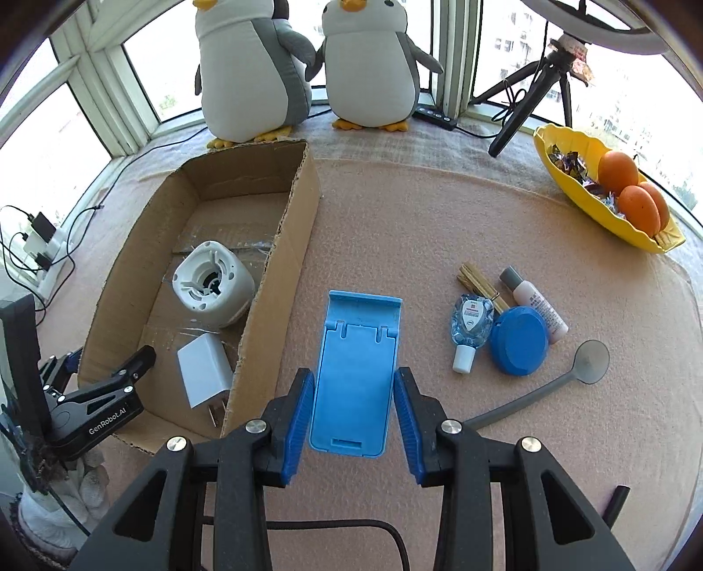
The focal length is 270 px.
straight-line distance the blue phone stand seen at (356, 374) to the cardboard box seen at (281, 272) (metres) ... 0.087
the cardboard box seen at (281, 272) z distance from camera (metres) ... 0.169
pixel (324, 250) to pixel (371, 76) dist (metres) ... 0.233
